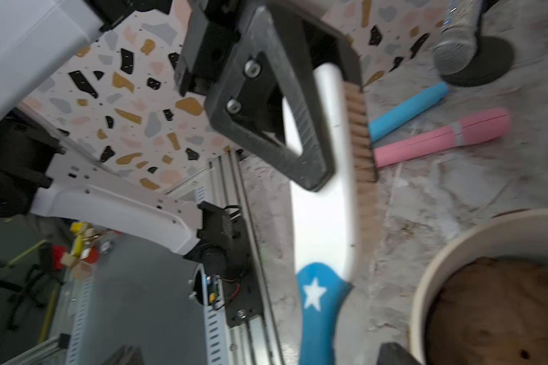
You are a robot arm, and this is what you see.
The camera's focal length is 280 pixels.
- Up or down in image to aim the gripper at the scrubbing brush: Up
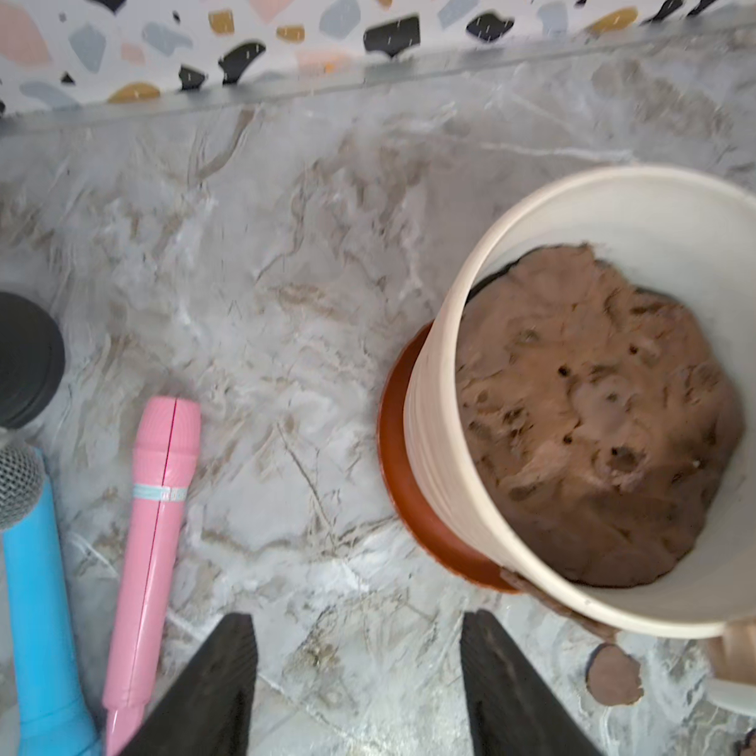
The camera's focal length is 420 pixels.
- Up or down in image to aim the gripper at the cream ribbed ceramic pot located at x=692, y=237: Up
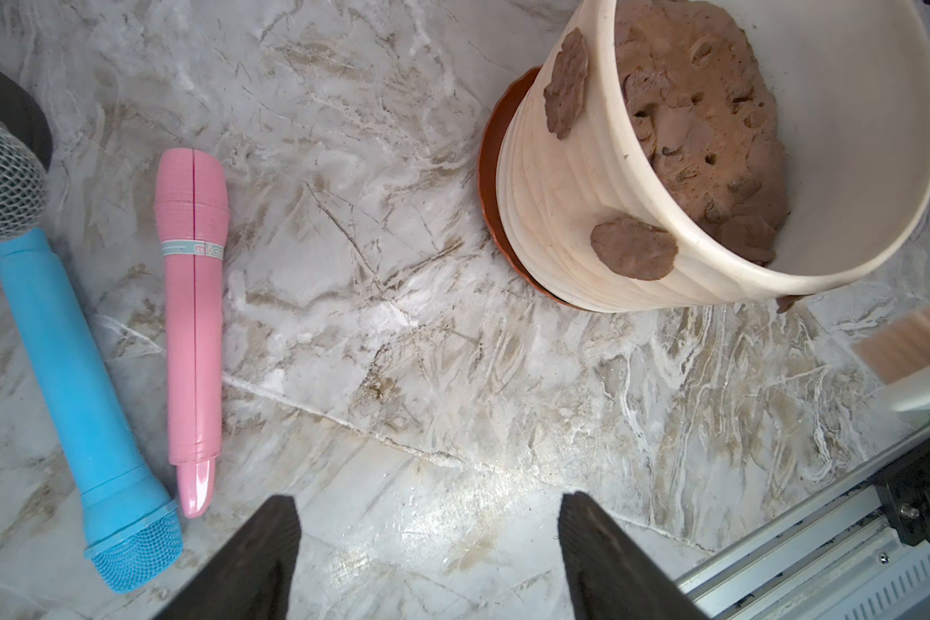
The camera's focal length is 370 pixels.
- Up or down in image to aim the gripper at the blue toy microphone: Down
